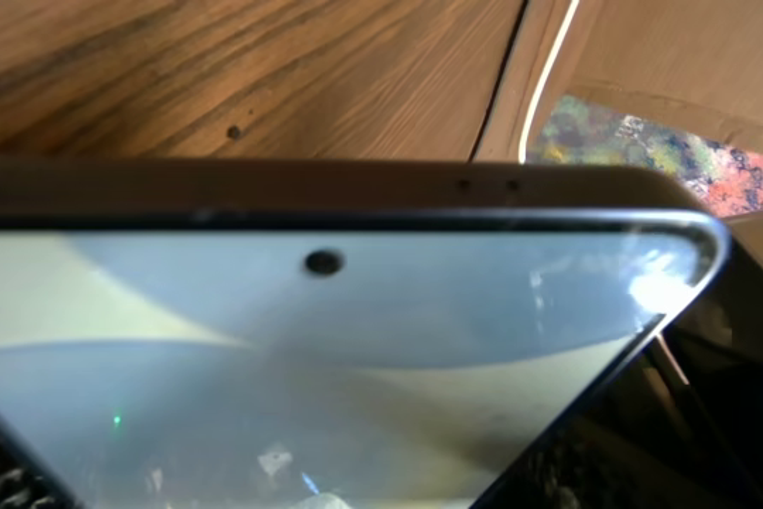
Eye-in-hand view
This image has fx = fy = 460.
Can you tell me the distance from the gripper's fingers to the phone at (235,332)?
~5.3 cm
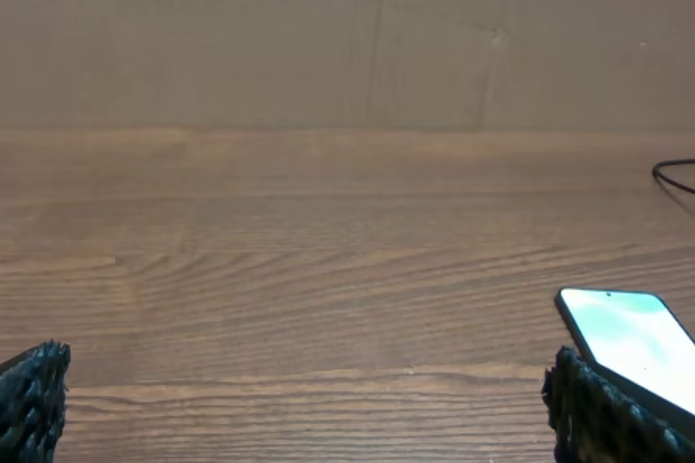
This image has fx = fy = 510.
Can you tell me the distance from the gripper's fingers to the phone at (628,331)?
~32.2 cm
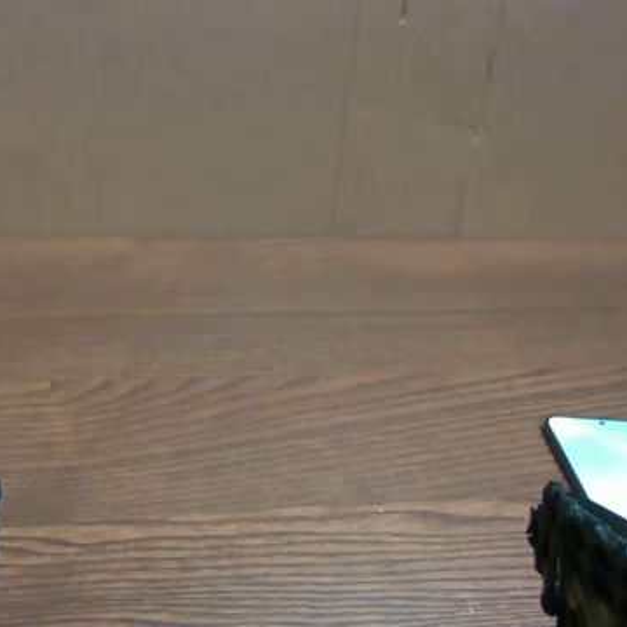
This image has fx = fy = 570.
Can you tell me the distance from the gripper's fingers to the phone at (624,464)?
~32.2 cm
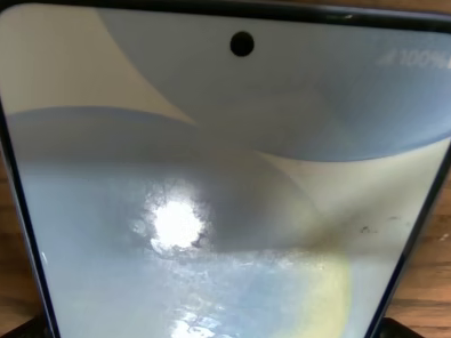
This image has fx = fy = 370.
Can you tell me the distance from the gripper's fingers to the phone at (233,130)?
~5.6 cm
